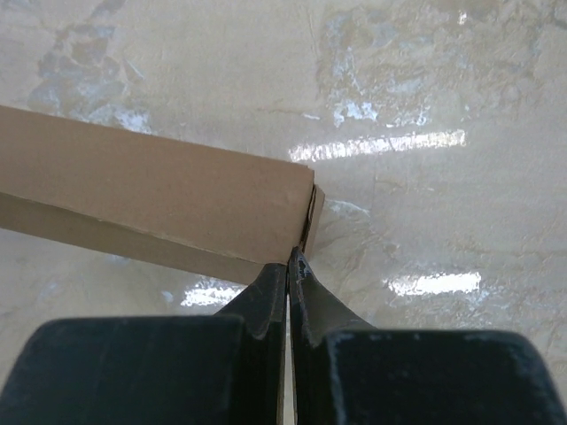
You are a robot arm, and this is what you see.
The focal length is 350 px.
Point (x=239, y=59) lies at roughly twenty-five centimetres from the camera.
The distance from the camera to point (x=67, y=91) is twenty-six centimetres.
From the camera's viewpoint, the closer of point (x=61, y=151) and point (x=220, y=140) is point (x=61, y=151).
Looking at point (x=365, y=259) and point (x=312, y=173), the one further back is point (x=365, y=259).
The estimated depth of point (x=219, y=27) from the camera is twenty-five centimetres.
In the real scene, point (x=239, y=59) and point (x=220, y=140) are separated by six centimetres, point to point.
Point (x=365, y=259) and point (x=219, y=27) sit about nineteen centimetres from each other.
